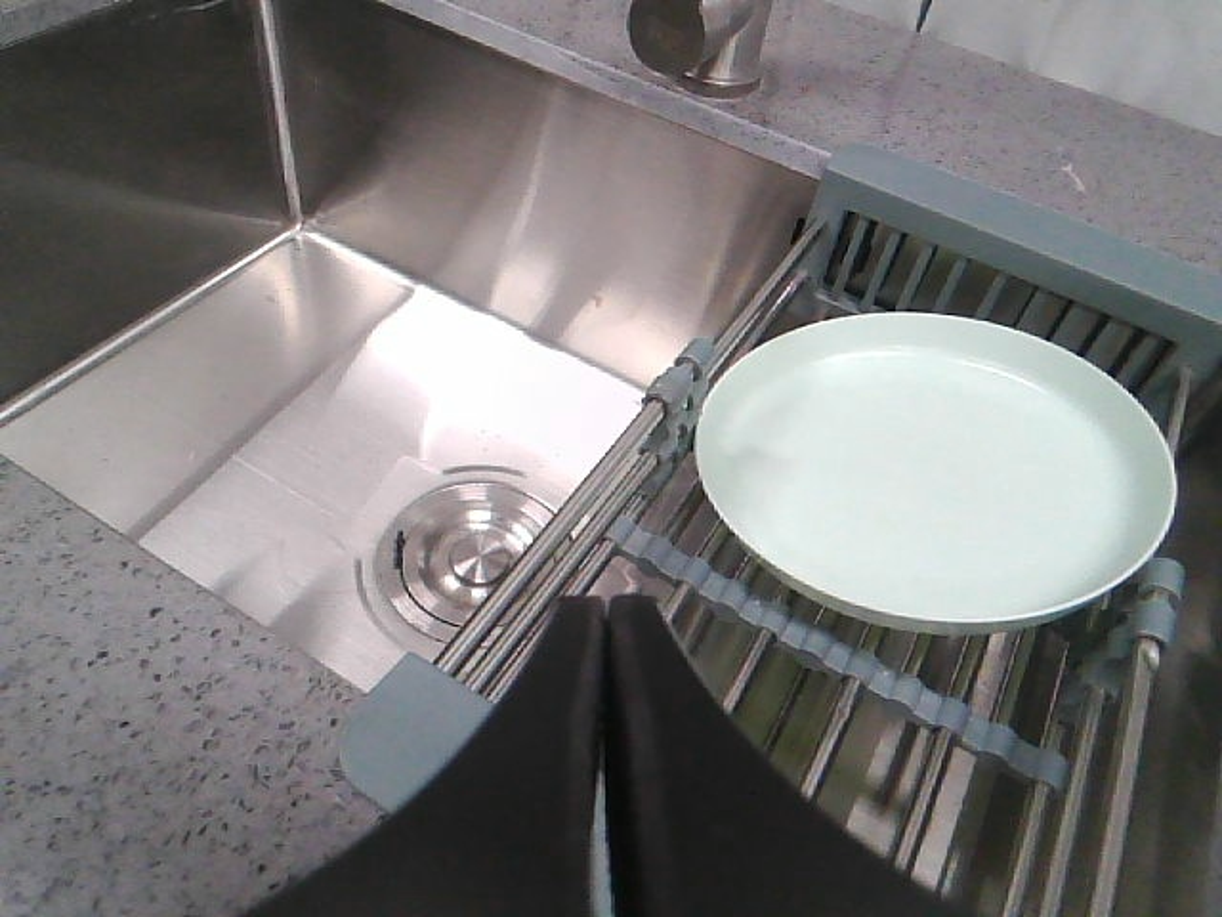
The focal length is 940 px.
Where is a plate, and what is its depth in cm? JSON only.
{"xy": [934, 469], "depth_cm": 38.0}
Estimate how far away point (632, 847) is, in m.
0.071
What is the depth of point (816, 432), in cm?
39.3
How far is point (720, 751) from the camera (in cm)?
8.1
